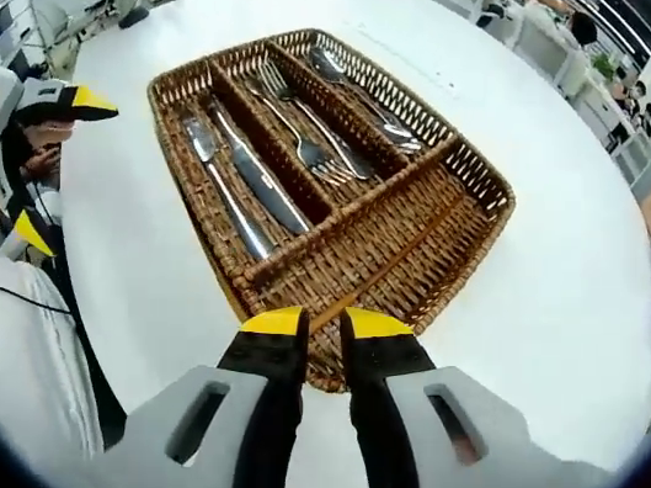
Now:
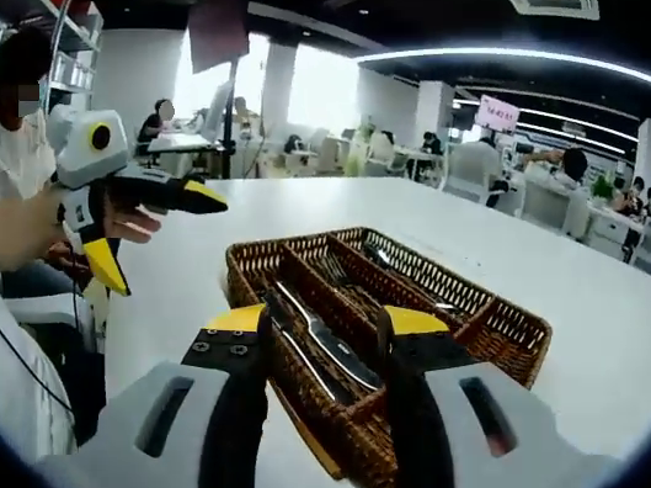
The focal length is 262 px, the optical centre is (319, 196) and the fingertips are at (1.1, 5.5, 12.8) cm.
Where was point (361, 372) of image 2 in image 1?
[283, 212]
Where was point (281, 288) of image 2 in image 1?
[212, 111]
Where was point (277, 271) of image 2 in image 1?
[211, 91]
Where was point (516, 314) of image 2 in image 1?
[479, 165]
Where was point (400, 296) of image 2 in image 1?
[342, 113]
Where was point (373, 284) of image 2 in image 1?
[314, 94]
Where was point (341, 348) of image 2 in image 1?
[264, 180]
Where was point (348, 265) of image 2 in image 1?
[290, 73]
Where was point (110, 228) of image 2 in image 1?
[37, 139]
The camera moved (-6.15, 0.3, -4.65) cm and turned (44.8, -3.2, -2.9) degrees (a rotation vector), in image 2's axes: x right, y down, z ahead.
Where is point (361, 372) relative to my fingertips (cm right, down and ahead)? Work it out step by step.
Same point in image 1: (283, 212)
Lens distortion: too large to triangulate
Depth by eye ≈ 19.9 cm
Right of the camera ≈ 3.8 cm
Down from the camera ≈ 16.2 cm
From the fingertips = (right, down, depth) − fingertips = (3.8, 16.2, 19.9) − (1.1, 5.5, 12.8) = (2.7, 10.7, 7.1) cm
Is that point where the fingertips would close? no
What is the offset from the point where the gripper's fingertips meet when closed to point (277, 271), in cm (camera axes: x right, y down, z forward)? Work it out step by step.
Same point in image 1: (211, 91)
Lens distortion: too large to triangulate
Depth by eye ≈ 35.6 cm
Right of the camera ≈ -5.9 cm
Down from the camera ≈ 10.6 cm
From the fingertips = (right, down, depth) − fingertips = (-5.9, 10.6, 35.6) − (1.1, 5.5, 12.8) = (-7.0, 5.1, 22.8) cm
Is that point where the fingertips would close? no
